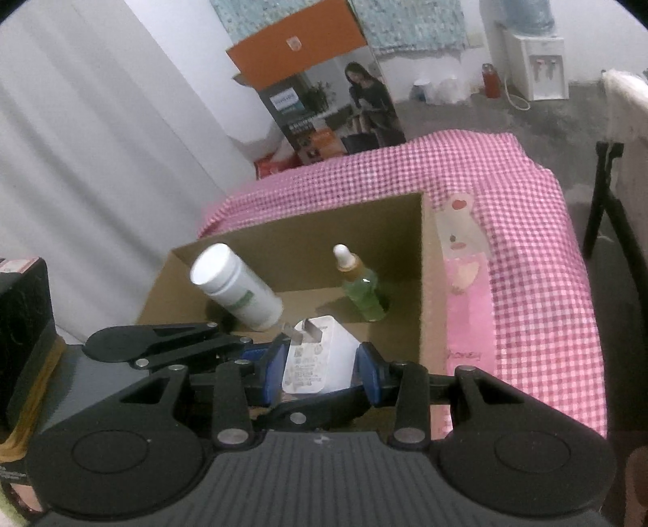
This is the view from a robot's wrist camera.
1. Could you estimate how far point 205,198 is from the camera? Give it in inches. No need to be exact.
55 inches
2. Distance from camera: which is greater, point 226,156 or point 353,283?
point 226,156
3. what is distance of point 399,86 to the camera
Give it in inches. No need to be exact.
54 inches
